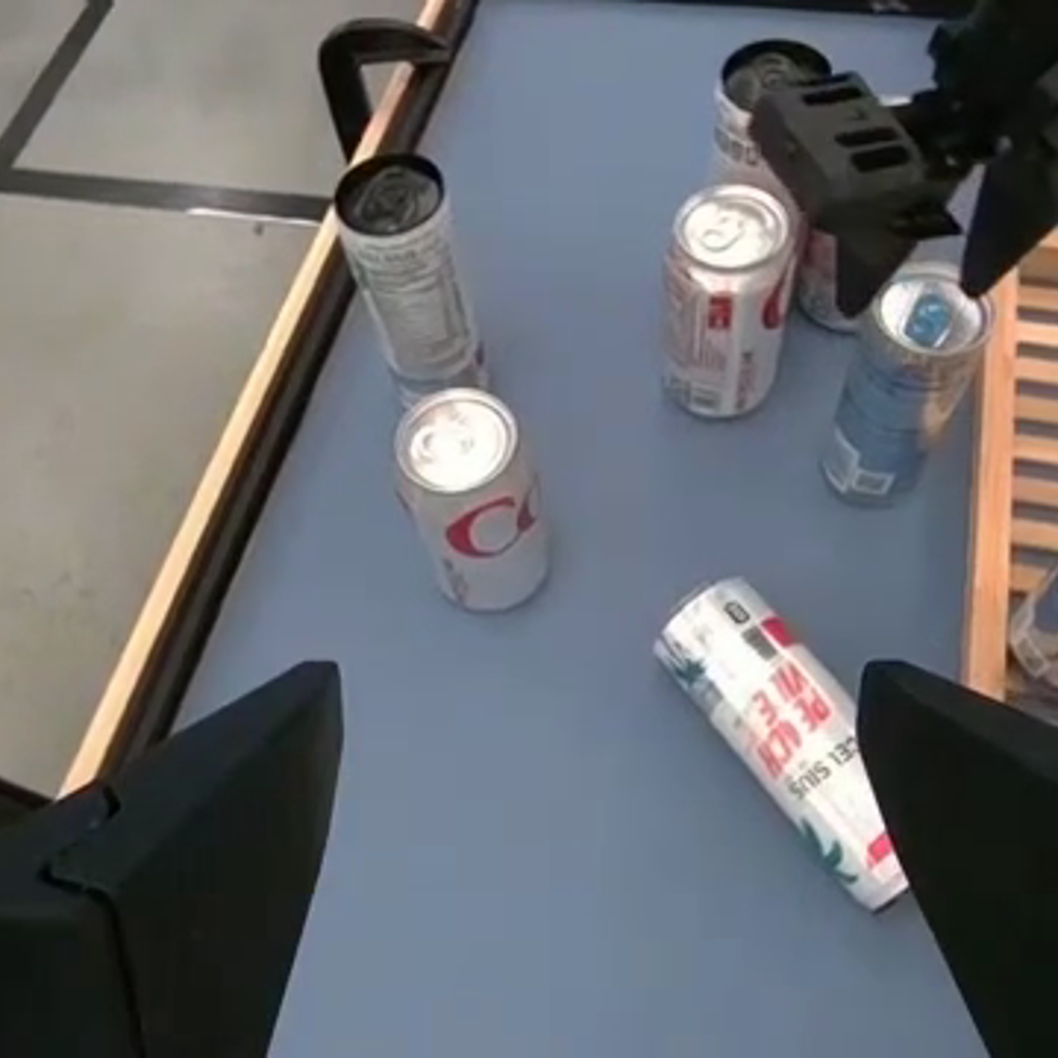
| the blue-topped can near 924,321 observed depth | 16.6 inches |
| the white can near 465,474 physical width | 2.3 inches |
